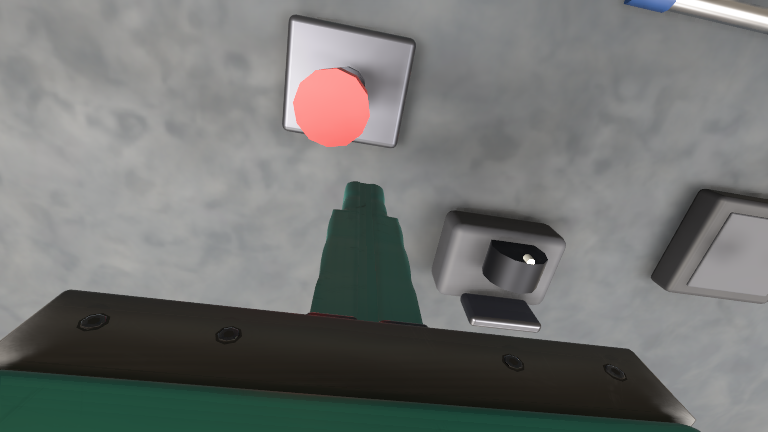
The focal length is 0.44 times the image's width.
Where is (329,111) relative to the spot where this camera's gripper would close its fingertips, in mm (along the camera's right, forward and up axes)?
(-8, -70, 33)

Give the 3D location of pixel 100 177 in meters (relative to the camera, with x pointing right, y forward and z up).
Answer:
(-0.232, 0.287, 0.032)

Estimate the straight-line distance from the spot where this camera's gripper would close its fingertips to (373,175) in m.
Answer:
0.095

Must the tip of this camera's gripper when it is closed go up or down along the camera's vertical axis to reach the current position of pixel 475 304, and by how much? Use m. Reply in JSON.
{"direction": "down", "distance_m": 0.081}

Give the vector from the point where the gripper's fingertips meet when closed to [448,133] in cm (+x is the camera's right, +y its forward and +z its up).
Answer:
(6.6, 8.0, 5.9)

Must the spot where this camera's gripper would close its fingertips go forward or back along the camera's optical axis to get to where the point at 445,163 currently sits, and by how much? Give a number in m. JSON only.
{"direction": "forward", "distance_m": 0.090}

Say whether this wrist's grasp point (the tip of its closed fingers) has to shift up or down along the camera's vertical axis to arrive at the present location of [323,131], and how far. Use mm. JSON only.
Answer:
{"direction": "up", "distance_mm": 25}

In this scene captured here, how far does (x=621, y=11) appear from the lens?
258 millimetres

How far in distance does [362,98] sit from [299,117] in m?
0.026

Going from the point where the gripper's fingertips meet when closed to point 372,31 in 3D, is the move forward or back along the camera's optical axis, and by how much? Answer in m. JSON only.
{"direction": "forward", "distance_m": 0.036}

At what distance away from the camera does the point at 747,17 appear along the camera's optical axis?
0.256 metres

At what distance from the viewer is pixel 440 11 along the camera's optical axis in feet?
0.827

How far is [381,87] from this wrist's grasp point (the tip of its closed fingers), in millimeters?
99

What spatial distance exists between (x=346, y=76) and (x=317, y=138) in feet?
0.087

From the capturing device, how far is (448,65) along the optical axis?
0.267m

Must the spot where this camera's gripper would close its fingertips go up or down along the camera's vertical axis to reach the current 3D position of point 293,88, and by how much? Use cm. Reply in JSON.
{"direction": "up", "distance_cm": 8.4}

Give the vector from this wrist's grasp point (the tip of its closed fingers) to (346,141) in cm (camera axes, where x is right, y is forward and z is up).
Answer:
(-0.2, -6.5, 2.2)

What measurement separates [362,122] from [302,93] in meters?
0.025

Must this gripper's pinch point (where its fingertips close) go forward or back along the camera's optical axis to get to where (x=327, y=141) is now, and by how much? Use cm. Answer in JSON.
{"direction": "back", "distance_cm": 6.5}

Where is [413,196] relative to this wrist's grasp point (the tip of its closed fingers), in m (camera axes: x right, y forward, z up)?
(0.039, 0.101, 0.009)
